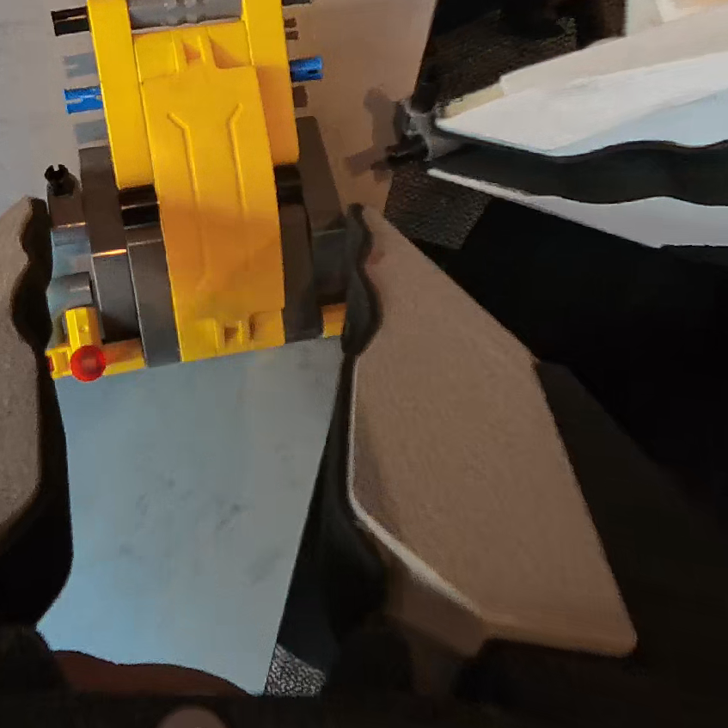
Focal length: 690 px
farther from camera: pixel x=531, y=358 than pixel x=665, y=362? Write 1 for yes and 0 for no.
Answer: 0
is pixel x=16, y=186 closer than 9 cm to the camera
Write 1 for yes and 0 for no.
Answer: 0
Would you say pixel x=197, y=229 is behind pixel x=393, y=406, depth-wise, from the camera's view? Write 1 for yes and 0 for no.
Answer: 1
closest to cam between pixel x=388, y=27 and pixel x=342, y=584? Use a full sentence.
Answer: Comparing pixel x=388, y=27 and pixel x=342, y=584, the smaller distance from the camera belongs to pixel x=342, y=584.
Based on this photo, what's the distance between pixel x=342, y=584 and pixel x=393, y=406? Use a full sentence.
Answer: The direct distance between pixel x=342, y=584 and pixel x=393, y=406 works out to 2.1 cm.
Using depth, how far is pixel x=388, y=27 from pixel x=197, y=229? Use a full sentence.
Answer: Pixel x=388, y=27 and pixel x=197, y=229 sit about 7.5 cm from each other.
